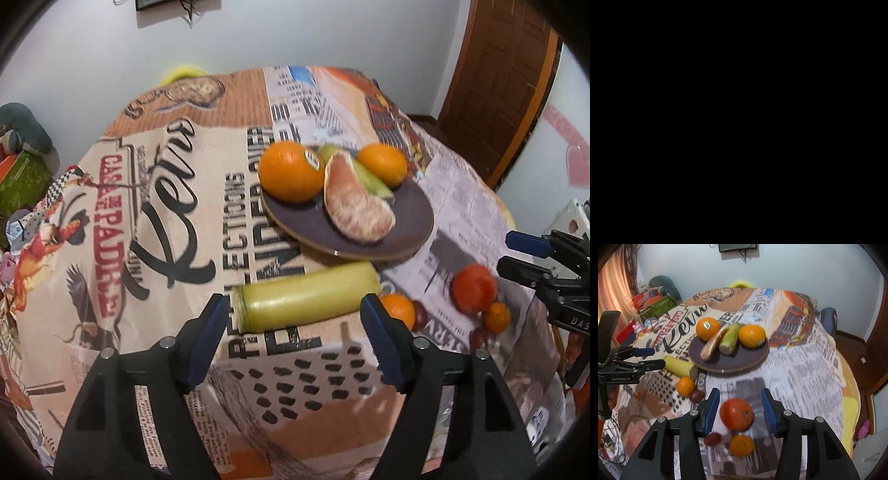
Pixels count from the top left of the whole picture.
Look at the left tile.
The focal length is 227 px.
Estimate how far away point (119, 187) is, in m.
0.227
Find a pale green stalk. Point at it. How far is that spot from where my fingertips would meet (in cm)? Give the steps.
Where the fingertips would meet: pixel (295, 297), depth ≈ 13.1 cm
Pale green stalk: pixel (306, 296), depth ≈ 15.4 cm
Forward = object depth - fingertip depth = 15.4 - 13.1 = 2.3 cm
Right of the fingertips ≈ 0.8 cm
Down from the fingertips ≈ 0.5 cm
Straight-line distance = sqrt(forward^2 + right^2 + down^2) = sqrt(2.3^2 + 0.8^2 + 0.5^2) = 2.5 cm
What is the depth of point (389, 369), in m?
0.065
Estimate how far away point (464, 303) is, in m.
0.165
